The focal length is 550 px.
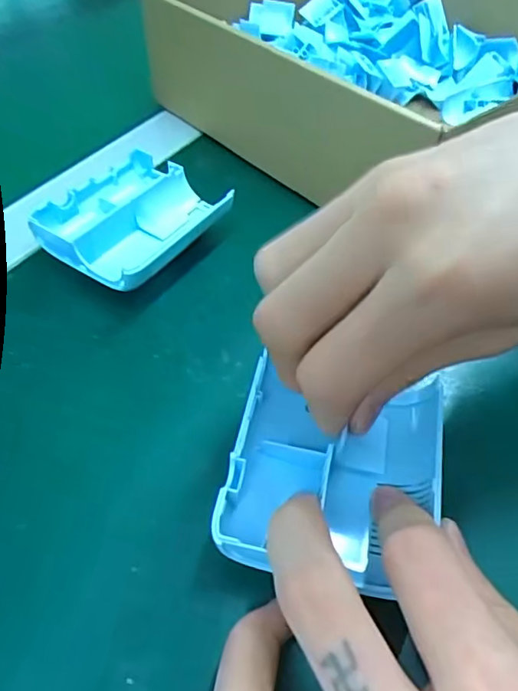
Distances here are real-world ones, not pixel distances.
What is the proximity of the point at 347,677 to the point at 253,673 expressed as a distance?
29mm

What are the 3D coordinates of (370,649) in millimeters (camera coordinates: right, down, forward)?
(26, 71, 130)

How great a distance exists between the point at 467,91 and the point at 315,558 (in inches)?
14.70

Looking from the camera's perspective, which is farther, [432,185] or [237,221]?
[237,221]

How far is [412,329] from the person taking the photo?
146mm

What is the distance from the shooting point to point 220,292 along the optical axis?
27.6 cm

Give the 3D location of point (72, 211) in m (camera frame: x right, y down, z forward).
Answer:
(-0.094, -0.068, 0.279)

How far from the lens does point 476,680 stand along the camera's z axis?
11.7cm

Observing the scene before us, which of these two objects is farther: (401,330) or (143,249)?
(143,249)

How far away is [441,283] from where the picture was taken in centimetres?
13.8

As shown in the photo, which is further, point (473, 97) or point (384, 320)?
point (473, 97)

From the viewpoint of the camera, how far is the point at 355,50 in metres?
0.412

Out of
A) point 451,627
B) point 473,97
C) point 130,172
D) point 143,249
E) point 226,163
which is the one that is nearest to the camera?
point 451,627

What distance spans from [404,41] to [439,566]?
401 mm

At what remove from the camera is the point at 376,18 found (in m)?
0.434

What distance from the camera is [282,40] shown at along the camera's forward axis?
0.394 metres

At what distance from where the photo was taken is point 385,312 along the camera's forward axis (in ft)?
0.484

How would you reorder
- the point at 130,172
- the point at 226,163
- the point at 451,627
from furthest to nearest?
the point at 226,163
the point at 130,172
the point at 451,627

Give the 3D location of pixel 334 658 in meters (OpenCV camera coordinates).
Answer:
(0.017, 0.072, 0.128)

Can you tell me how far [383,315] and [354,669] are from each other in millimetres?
85

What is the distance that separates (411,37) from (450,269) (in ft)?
1.168

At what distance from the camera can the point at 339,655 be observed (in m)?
0.127

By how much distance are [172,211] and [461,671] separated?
23.8 centimetres
